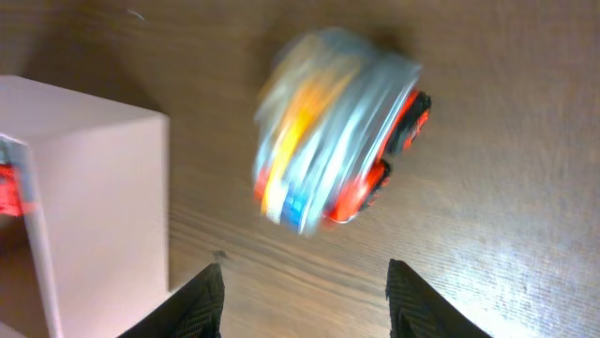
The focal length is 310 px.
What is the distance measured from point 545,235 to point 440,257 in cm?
5.9

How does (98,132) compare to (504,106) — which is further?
(98,132)

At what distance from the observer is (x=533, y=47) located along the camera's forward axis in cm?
15.3

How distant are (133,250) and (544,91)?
0.29 m

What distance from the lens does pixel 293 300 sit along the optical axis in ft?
0.83

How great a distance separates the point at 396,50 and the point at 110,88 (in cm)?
23.8

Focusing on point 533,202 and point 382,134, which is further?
point 533,202

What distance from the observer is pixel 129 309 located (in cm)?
25.5

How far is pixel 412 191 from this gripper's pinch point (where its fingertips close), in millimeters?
126

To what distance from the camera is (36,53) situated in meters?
0.29

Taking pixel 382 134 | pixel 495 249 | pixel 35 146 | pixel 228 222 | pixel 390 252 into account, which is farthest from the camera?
pixel 228 222

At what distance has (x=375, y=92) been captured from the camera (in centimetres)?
13.3

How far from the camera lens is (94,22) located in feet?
0.82

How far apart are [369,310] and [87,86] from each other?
308 mm

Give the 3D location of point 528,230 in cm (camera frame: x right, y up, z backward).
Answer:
(13.5, -3.7, -17.7)

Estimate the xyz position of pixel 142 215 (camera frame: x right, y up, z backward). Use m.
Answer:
(-0.125, -0.038, -0.244)

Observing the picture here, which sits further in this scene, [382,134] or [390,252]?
[390,252]

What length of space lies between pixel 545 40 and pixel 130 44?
276 mm

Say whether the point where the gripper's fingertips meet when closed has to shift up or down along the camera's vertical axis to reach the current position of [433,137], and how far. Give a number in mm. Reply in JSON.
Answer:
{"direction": "up", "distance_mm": 53}

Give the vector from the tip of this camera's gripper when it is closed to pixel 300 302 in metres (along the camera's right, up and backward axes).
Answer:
(0.003, -0.077, -0.158)

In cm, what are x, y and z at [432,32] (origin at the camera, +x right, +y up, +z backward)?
(7.5, 7.5, -16.7)

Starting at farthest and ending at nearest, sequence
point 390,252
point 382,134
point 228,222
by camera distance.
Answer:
point 228,222 → point 390,252 → point 382,134

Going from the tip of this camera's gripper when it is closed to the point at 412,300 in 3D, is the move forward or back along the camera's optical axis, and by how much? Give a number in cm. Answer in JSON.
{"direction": "back", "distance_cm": 2.2}

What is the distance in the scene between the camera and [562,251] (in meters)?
0.17

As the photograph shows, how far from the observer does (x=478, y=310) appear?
20.0cm

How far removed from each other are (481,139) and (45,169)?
9.59 inches

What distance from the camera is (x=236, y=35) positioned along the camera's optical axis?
0.21 meters
